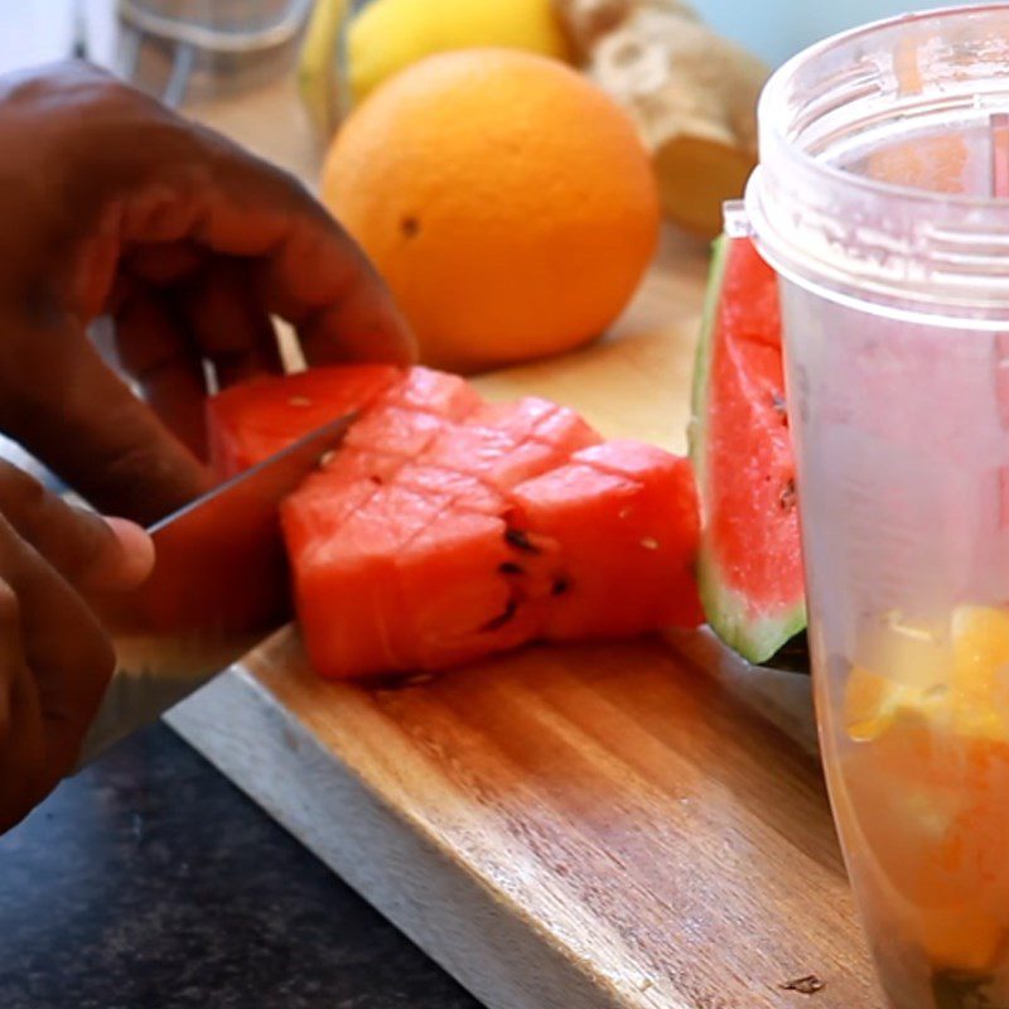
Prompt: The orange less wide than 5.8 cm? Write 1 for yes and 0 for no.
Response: 0

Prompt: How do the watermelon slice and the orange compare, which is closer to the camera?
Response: the watermelon slice

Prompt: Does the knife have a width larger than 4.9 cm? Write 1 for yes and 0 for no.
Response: 0

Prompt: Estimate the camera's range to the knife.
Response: 60.1 cm

